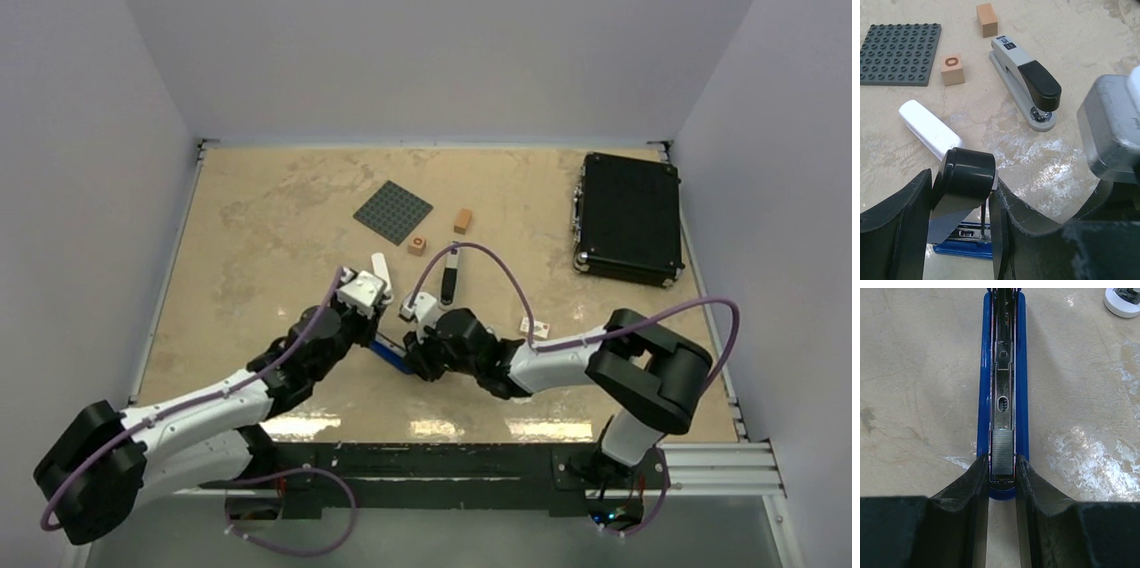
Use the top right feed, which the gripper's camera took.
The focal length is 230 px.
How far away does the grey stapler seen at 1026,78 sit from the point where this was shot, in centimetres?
26.1 centimetres.
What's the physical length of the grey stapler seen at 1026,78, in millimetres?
145 millimetres.
